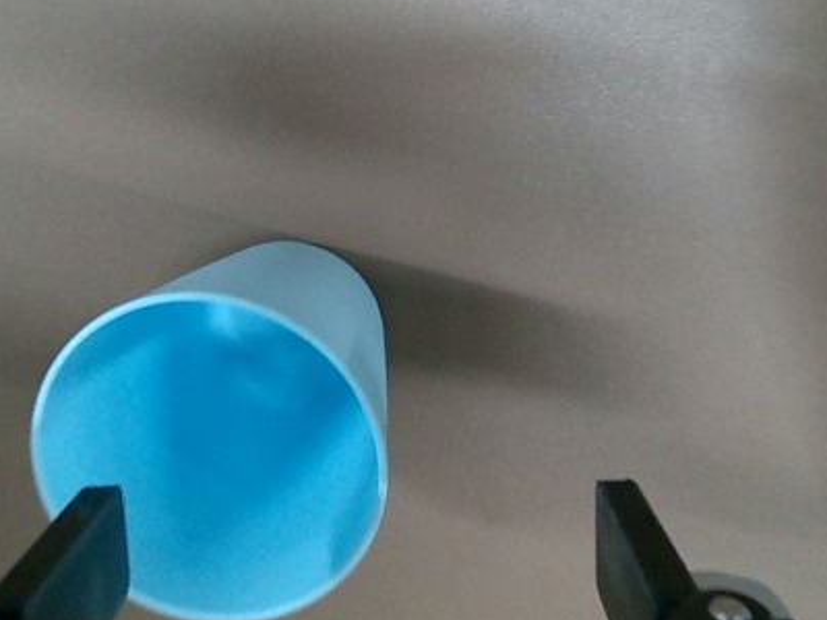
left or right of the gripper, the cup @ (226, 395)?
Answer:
left
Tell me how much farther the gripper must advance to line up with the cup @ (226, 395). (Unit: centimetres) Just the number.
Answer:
7.6
